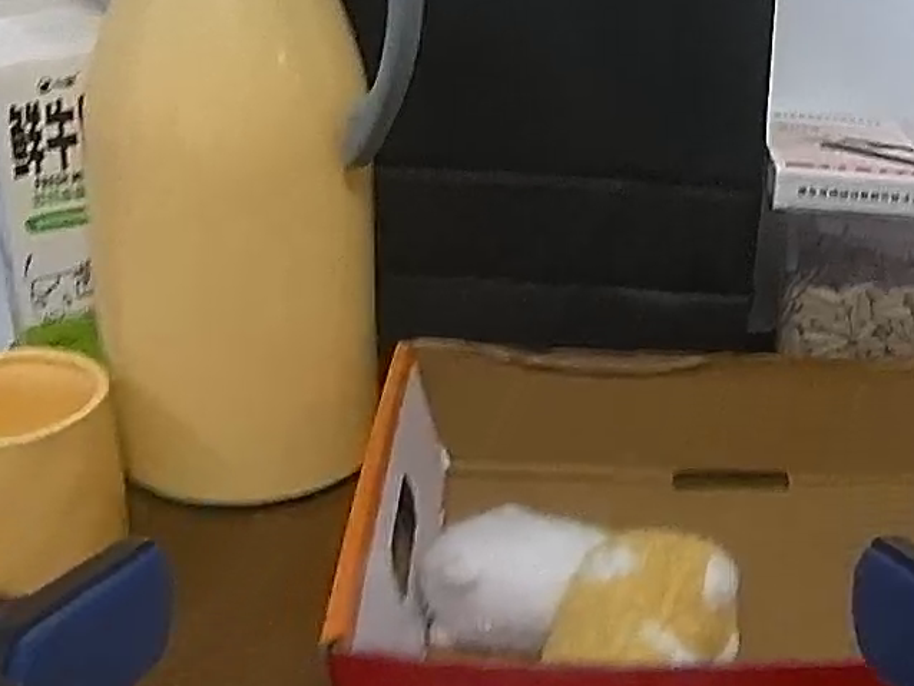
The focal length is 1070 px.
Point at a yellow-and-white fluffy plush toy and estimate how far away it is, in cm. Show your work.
Position in the image: (652, 596)
Endpoints: (562, 595), (735, 598)
Span in the image = sqrt((735 - 562)^2 + (598 - 595)^2) = 173 px
True span ≈ 6.0 cm
Depth = focal length * true span / span in the image = 1070 * 6.0 / 173 = 37.1 cm
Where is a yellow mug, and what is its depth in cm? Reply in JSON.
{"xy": [23, 467], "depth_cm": 38.6}
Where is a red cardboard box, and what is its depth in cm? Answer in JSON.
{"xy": [788, 461], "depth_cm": 51.8}
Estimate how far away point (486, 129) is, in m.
0.590
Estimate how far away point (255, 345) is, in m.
0.464
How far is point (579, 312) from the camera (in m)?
0.613
